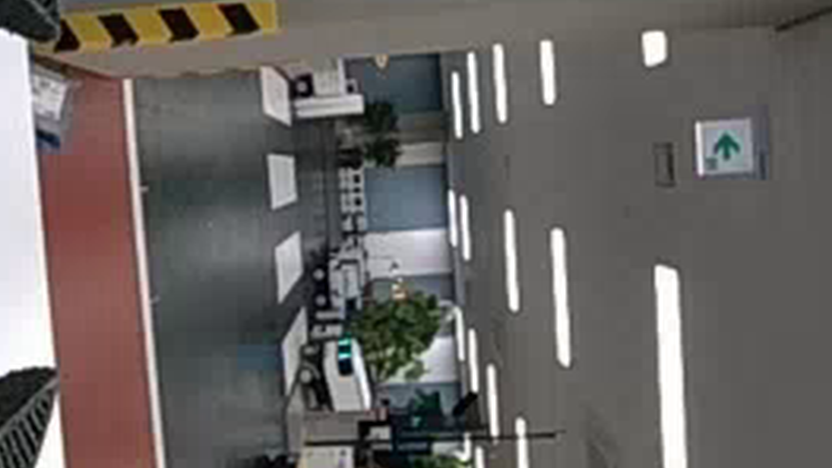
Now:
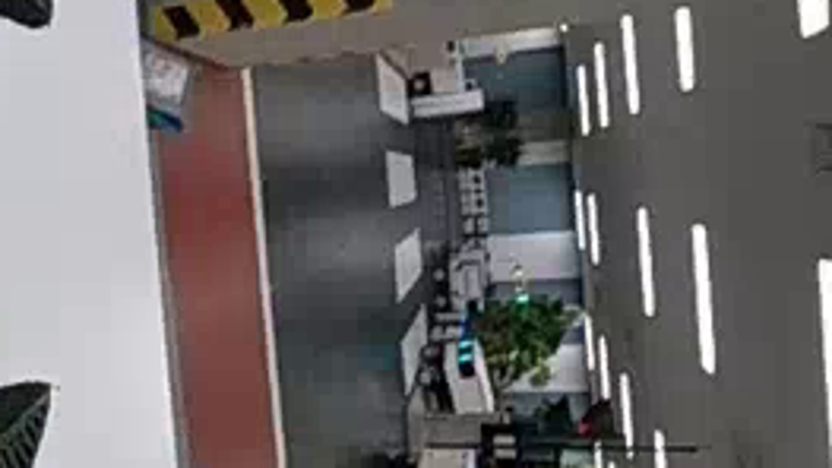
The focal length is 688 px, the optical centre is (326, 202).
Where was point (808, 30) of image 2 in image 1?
[650, 60]
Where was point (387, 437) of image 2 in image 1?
[266, 438]
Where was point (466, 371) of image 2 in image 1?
[345, 369]
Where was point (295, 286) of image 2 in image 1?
[177, 291]
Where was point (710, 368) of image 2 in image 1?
[565, 361]
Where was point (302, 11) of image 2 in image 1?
[187, 31]
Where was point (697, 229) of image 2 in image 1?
[556, 233]
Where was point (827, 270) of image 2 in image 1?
[662, 275]
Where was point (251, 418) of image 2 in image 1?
[130, 433]
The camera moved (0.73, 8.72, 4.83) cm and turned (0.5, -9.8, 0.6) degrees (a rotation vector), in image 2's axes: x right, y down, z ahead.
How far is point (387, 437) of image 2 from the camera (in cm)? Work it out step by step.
Same point in image 1: (266, 438)
Lens distortion: small
With the camera's turn undone = (266, 438) rotated by (-0.5, 9.8, -0.6) degrees = (386, 445)
Parallax in y = 445 − 437 = 8 px, too small to triangulate
Depth by eye ≈ 566.8 cm
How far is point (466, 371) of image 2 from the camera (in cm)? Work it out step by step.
Same point in image 1: (345, 369)
Lens distortion: small
With the camera's turn undone = (345, 369) rotated by (-0.5, 9.8, -0.6) degrees = (467, 378)
Parallax in y = 378 − 371 = 7 px, too small to triangulate
Depth by eye ≈ 727.3 cm
